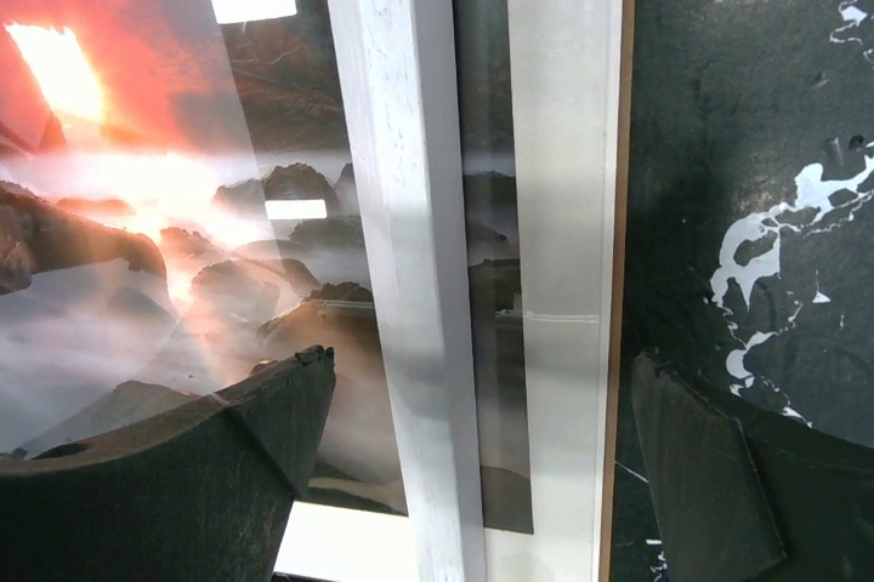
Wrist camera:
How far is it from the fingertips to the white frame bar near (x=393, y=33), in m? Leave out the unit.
0.085
